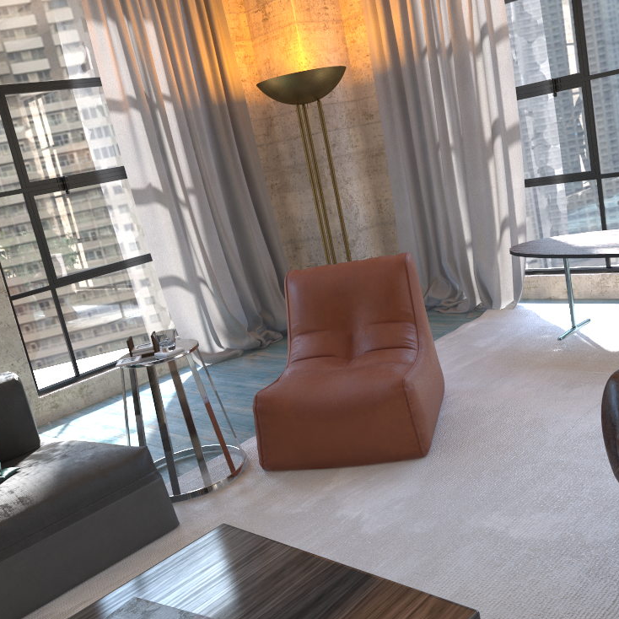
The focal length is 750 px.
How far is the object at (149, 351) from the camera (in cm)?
324.6
